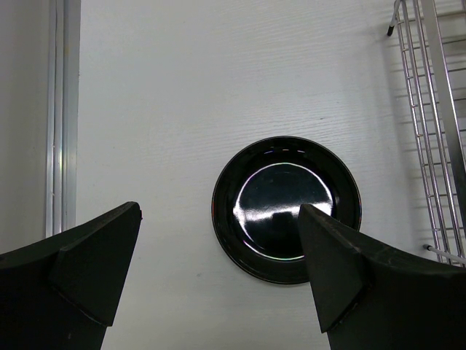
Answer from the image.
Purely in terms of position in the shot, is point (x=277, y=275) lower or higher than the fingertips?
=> Lower
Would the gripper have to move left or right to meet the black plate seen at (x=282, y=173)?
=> Right
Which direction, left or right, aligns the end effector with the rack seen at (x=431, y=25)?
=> Right
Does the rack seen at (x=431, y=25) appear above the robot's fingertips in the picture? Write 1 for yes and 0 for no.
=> 1
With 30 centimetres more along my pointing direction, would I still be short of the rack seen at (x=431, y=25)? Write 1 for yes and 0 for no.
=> 0
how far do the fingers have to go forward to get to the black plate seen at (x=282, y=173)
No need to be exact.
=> 12 centimetres
